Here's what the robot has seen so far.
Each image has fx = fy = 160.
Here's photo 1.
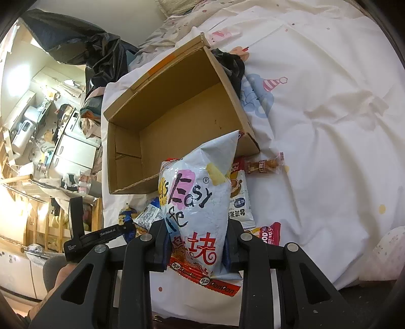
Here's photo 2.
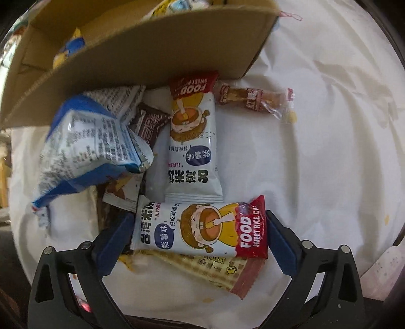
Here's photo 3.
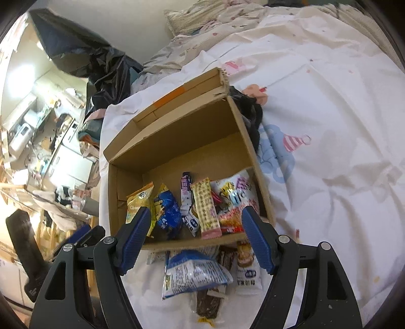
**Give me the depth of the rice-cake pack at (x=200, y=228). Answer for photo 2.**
The camera sees the rice-cake pack at (x=200, y=228) at a depth of 0.091 m.

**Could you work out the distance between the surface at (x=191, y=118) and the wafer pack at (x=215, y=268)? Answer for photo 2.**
In the real scene, the surface at (x=191, y=118) and the wafer pack at (x=215, y=268) are separated by 0.107 m, point to point.

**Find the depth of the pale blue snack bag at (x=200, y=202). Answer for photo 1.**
Measured from the camera, the pale blue snack bag at (x=200, y=202) is 0.079 m away.

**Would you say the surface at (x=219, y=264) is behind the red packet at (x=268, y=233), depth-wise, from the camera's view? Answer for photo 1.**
no

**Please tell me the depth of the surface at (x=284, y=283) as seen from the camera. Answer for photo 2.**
From where the picture was taken, the surface at (x=284, y=283) is about 0.095 m away.

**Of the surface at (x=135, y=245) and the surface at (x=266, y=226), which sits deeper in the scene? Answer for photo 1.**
Given the surface at (x=135, y=245) and the surface at (x=266, y=226), the farther one from the lens is the surface at (x=266, y=226).

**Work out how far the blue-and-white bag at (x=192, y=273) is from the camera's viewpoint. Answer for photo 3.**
By my estimate, the blue-and-white bag at (x=192, y=273) is 0.172 m from the camera.

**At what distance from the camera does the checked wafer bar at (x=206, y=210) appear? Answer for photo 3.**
The photo places the checked wafer bar at (x=206, y=210) at a depth of 0.220 m.

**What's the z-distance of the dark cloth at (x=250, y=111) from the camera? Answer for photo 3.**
The range from the camera to the dark cloth at (x=250, y=111) is 0.292 m.

